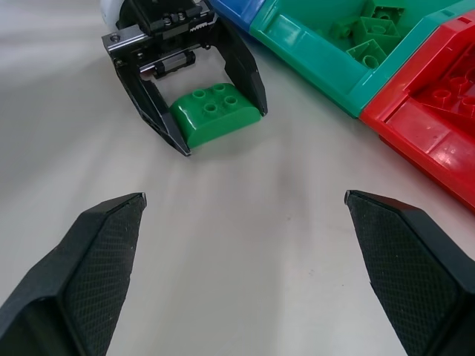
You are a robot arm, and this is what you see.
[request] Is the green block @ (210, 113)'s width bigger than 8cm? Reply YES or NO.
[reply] NO.
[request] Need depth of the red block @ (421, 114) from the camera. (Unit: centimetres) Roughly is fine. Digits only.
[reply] 18
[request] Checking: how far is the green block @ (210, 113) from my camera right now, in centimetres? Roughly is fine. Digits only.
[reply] 19
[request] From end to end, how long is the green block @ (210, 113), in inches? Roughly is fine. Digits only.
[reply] 2
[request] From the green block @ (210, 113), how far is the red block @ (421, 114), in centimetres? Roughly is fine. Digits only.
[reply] 13
